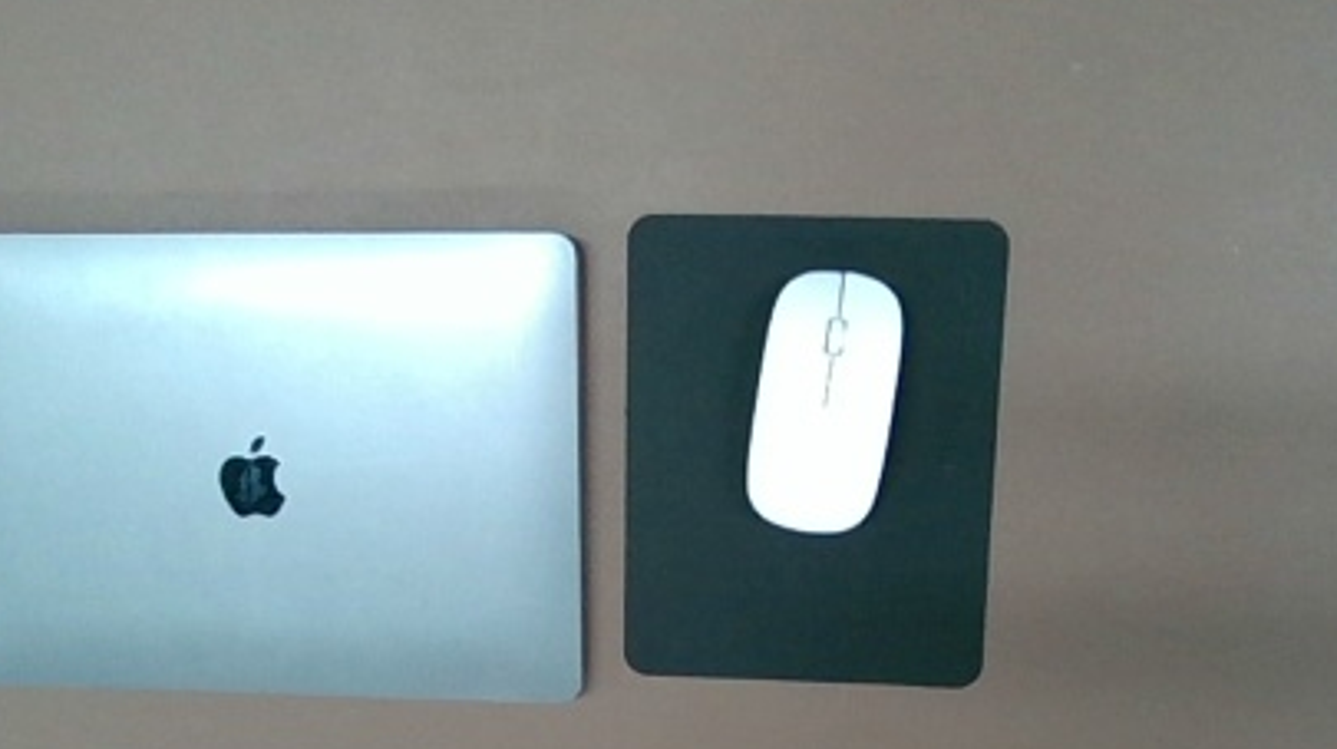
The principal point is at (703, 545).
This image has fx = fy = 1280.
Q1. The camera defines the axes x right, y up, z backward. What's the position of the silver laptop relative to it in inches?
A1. (-8.1, 1.5, -22.9)

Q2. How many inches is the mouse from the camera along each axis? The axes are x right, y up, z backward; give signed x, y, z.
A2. (2.2, 3.6, -21.3)

